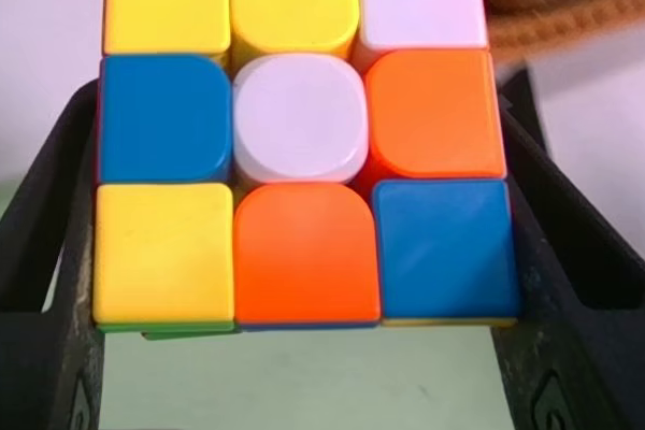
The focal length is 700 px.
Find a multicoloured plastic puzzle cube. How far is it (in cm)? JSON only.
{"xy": [301, 119], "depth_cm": 9.8}
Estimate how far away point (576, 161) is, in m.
0.388
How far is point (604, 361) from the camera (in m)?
0.075
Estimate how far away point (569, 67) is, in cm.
41.1
